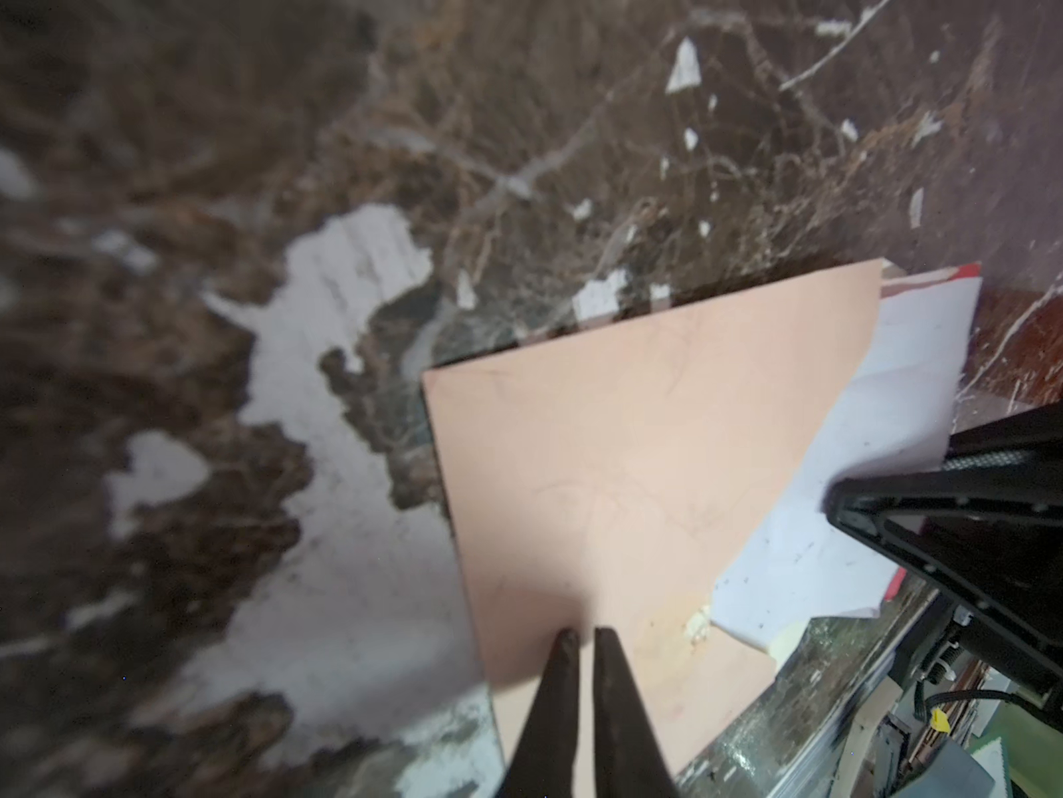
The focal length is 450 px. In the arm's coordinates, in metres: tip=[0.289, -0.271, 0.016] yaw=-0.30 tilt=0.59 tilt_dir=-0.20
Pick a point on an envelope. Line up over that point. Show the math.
Envelope: pixel (620, 449)
Going straight down, the gripper lands at: (561, 630)
Error right in the image ≈ 0.014 m
Error up in the image ≈ 0.041 m
Image right, in the arm's axes = (cos(yaw), sin(yaw)) = (cos(-0.30), sin(-0.30)) = (0.955, -0.296)
Image up, in the arm's axes = (-sin(yaw), cos(yaw)) = (0.296, 0.955)
Move = error right · image right + error up · image up = 0.014 · (0.955, -0.296) + 0.041 · (0.296, 0.955) = (0.026, 0.035) m
Goal = tip + move = (0.289, -0.271) + (0.026, 0.035) = (0.315, -0.236) m
Distance to move = √(0.026² + 0.035²) = 0.044 m
Lined up to begin with (within 0.02 m)? 0.044 ≥ 0.02, so no
